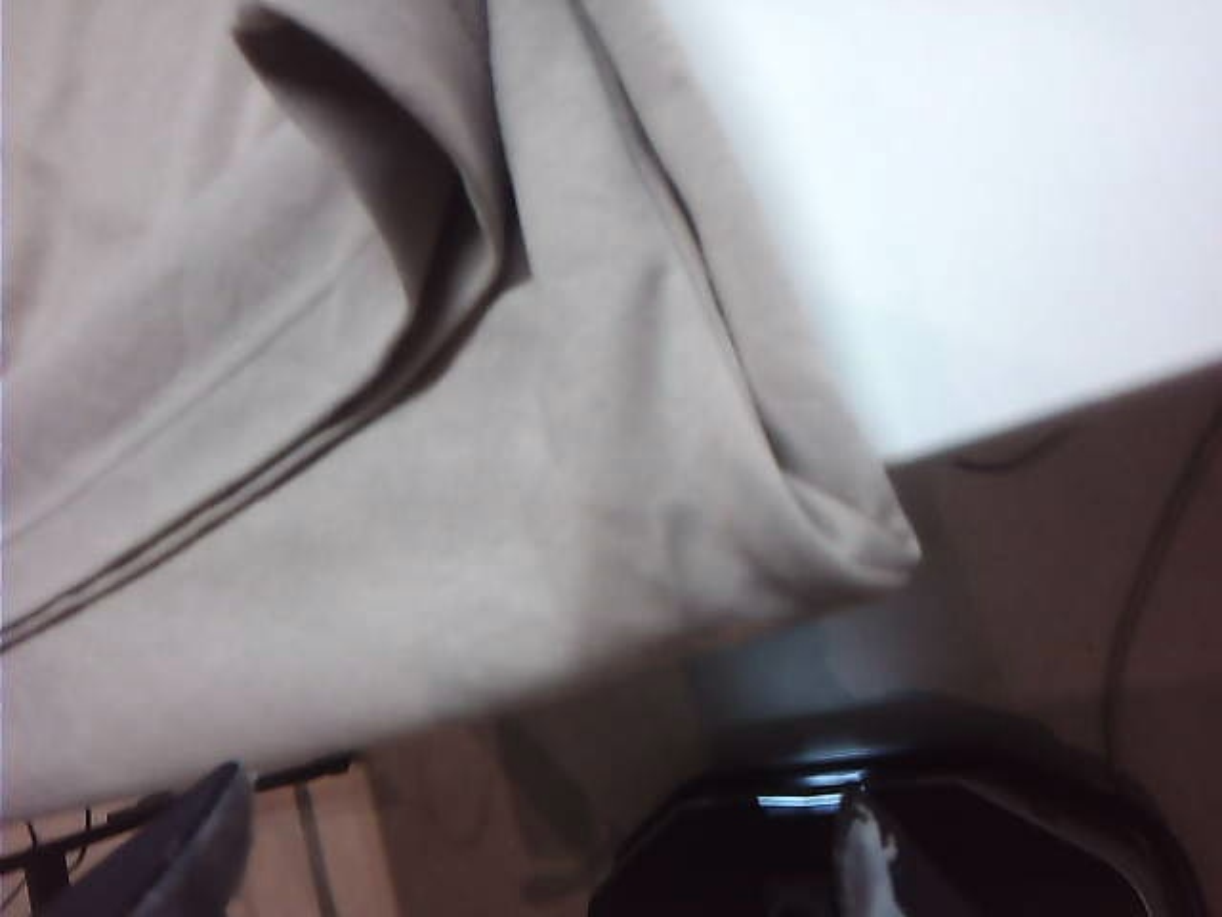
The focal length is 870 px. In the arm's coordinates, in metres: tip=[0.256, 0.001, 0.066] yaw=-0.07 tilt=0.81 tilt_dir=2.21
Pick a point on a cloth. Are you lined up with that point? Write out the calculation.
Cloth: pixel (422, 405)
Where the gripper would land if it went straight down: (1143, 533)
Gap right in the image ≈ -0.055 m
Gap up in the image ≈ 0.047 m
Image right, in the arm's axes = (cos(yaw), sin(yaw)) = (cos(-0.07), sin(-0.07)) = (0.998, -0.070)
Image up, in the arm's axes = (-sin(yaw), cos(yaw)) = (0.070, 0.998)
Move = gap right · image right + gap up · image up = -0.055 · (0.998, -0.070) + 0.047 · (0.070, 0.998) = (-0.052, 0.051) m
New position = tip + move = (0.256, 0.001) + (-0.052, 0.051) = (0.204, 0.052) m
Distance to move = √((-0.052)² + 0.051²) = 0.073 m
Lined up (within 0.02 m)? 0.073 ≥ 0.02, so no
